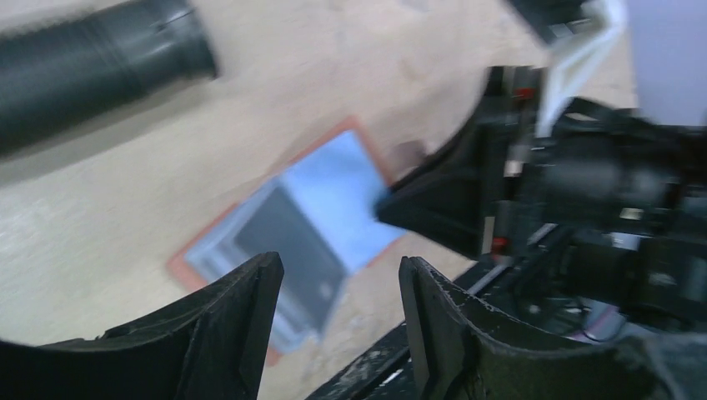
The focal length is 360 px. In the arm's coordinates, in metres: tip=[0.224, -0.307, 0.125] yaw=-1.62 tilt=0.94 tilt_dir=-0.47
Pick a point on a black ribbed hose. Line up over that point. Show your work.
Black ribbed hose: at (82, 66)
Spot straight below the gripper: (273, 238)
Gap right in the image ≈ -0.094 m
Gap up in the image ≈ 0.081 m
Image right, in the arm's axes = (cos(yaw), sin(yaw)) = (cos(-1.62), sin(-1.62)) = (-0.049, -0.999)
Image up, in the arm's axes = (-sin(yaw), cos(yaw)) = (0.999, -0.049)
Move = gap right * image right + gap up * image up = -0.094 * (-0.049, -0.999) + 0.081 * (0.999, -0.049) = (0.086, 0.090) m
New position = tip + move = (0.224, -0.307) + (0.086, 0.090) = (0.310, -0.217) m
Distance to move = sqrt(0.086^2 + 0.090^2) = 0.124 m
Lined up already (within 0.02 m)? 0.124 >= 0.02, so no
